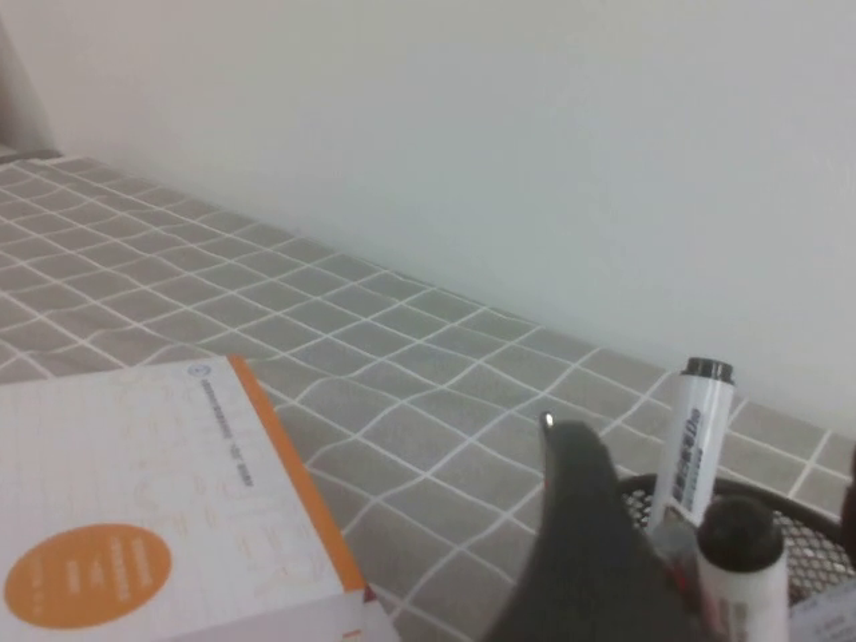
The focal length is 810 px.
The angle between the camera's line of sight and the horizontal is 25 degrees.
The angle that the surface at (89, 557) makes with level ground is 3 degrees.
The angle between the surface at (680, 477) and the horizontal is 74 degrees.
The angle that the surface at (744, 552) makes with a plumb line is 38 degrees.
